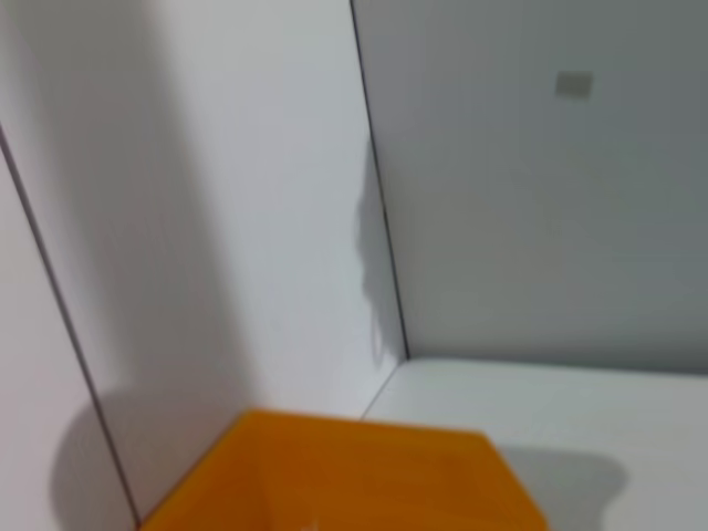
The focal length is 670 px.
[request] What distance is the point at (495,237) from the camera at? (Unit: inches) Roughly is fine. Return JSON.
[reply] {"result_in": 28}
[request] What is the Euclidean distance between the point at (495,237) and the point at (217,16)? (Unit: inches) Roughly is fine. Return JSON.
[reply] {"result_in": 14}
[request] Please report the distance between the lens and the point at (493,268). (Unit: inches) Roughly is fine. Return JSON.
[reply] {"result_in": 28}
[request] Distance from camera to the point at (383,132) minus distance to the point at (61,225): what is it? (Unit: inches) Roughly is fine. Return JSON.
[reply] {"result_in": 13}
